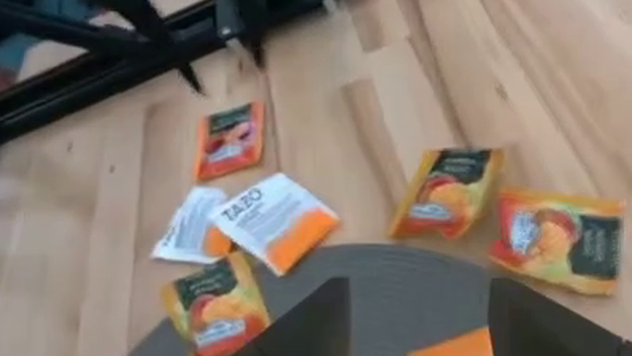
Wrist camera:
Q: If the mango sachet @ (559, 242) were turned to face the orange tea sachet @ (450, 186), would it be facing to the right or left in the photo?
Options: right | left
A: left
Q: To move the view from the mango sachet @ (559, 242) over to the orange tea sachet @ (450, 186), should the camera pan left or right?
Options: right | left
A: left
